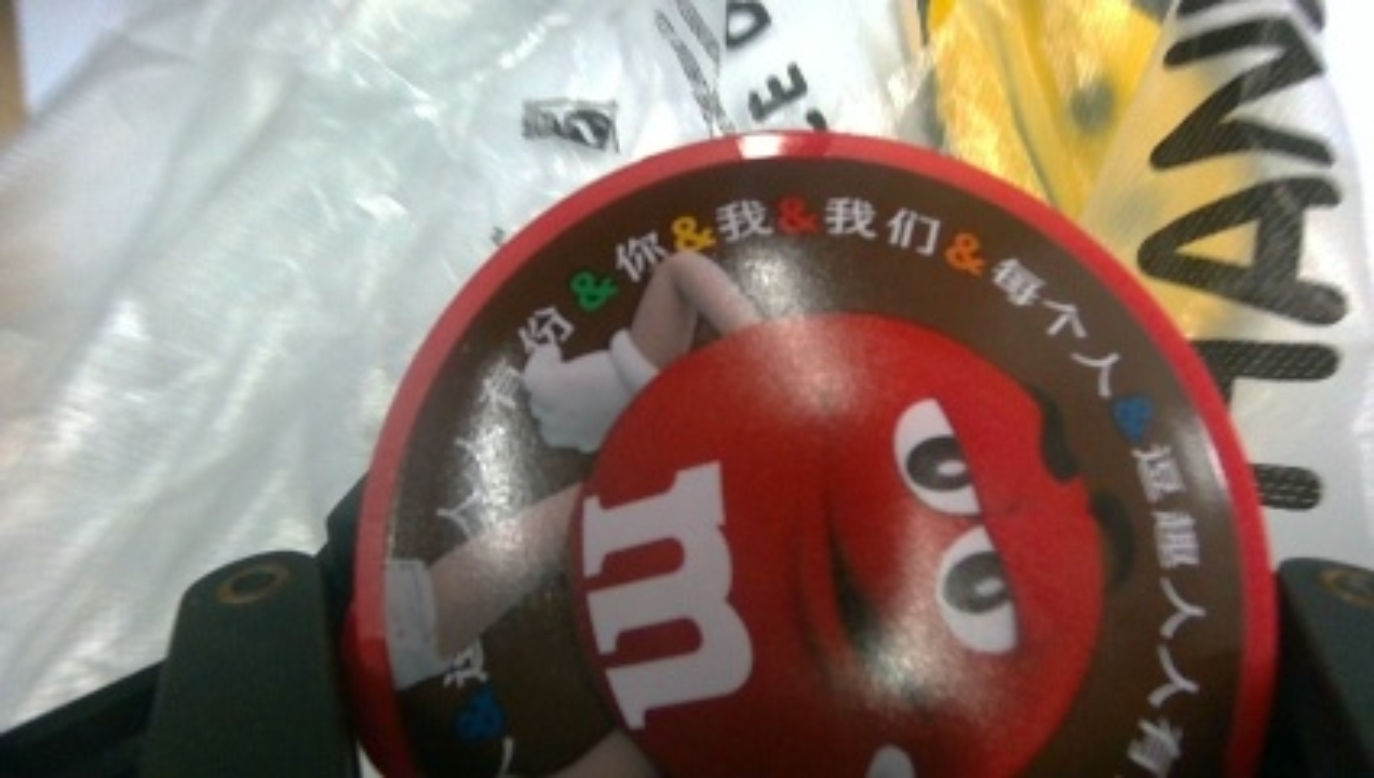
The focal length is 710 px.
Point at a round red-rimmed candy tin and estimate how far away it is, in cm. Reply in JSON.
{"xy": [815, 510], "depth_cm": 4.3}
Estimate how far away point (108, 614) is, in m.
0.092
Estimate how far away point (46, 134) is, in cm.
11.7
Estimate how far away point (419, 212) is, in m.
0.147
